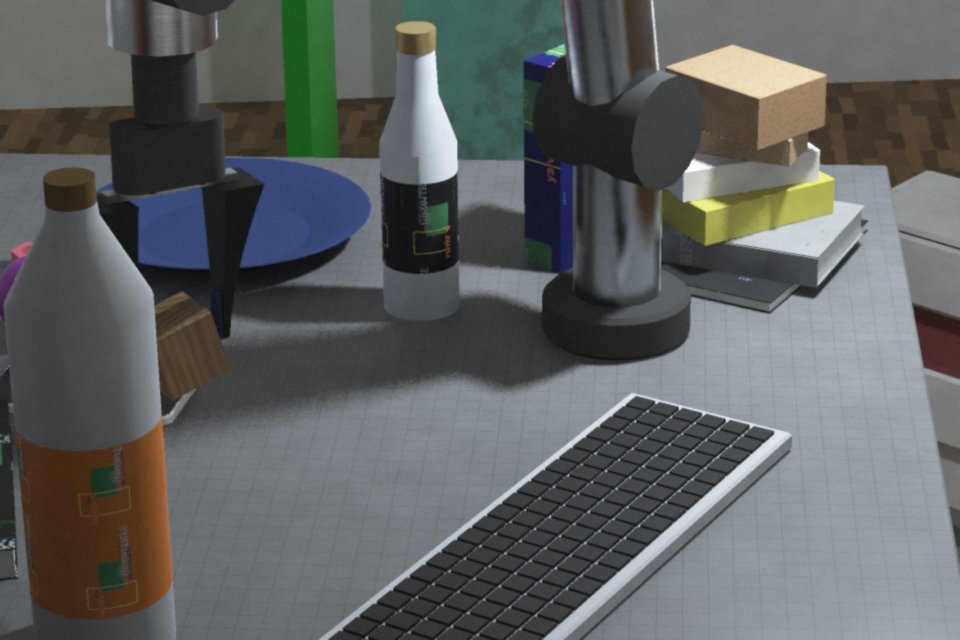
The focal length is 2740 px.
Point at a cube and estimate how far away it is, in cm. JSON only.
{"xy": [187, 346], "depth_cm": 173.2}
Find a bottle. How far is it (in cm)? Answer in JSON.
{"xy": [89, 428], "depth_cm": 160.6}
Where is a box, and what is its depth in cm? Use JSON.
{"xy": [755, 96], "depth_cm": 213.4}
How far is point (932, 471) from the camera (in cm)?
190.6
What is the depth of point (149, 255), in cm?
225.5
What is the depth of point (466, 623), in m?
1.694
